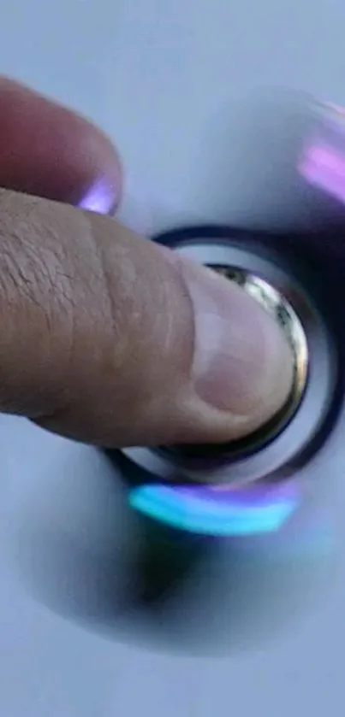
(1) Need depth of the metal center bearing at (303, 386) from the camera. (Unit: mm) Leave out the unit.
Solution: 157
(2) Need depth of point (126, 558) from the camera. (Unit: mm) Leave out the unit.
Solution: 155
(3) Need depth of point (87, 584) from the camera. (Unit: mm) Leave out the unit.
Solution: 155
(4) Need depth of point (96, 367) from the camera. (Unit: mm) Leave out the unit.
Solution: 130
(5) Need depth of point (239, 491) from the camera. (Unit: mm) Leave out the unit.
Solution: 155
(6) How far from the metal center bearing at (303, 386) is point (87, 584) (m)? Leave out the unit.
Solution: 0.025
